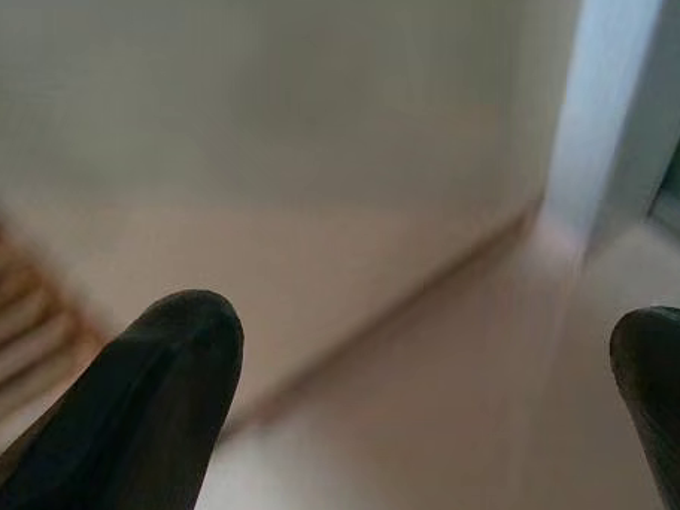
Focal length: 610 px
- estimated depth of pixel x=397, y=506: 78.3cm
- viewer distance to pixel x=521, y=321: 80.8cm
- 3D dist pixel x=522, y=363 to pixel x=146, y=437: 77.8cm
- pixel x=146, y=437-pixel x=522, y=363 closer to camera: pixel x=146, y=437
